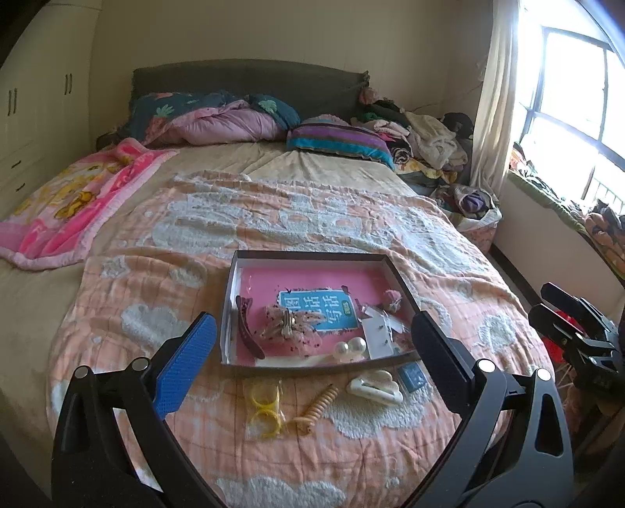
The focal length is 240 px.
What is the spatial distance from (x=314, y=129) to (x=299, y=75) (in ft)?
3.043

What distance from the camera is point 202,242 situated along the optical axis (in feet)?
1.571

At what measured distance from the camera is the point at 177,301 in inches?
13.53

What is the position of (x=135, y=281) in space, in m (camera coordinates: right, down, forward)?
(-0.323, 0.059, 0.351)

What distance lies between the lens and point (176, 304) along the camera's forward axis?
338mm

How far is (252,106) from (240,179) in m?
0.736

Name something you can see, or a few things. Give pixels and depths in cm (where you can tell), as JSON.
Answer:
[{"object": "shallow box", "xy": [309, 256], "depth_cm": 45.6}, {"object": "dark red hair clip", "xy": [248, 332], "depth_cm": 29.8}, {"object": "orange spiral tie", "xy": [318, 406]}, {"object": "pink cartoon blanket", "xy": [66, 199]}, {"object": "window", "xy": [566, 98]}, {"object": "small blue square", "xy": [412, 376], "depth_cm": 28.5}]

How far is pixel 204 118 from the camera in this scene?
1065 mm

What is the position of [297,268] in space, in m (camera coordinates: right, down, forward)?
(-0.027, 0.037, 0.456)

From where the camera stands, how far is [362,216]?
69.5 centimetres

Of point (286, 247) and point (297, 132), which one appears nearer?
point (286, 247)

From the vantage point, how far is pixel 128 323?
0.925ft

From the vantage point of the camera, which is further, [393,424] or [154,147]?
[154,147]

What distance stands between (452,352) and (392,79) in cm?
251.7

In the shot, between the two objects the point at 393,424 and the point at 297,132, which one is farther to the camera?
the point at 297,132

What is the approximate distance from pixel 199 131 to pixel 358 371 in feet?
4.265

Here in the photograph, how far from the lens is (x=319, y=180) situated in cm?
88.0

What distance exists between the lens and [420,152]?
1.624 metres
